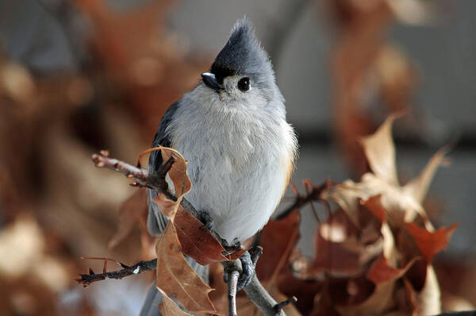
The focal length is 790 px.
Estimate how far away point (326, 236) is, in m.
0.383
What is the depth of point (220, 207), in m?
0.349
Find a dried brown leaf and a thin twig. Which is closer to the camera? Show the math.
Dried brown leaf: at (385, 183), depth: about 38.0 cm
Thin twig: at (149, 265), depth: about 30.6 cm
Comparison: 30.6 < 38.0
Closer: thin twig
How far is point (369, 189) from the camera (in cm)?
37.5
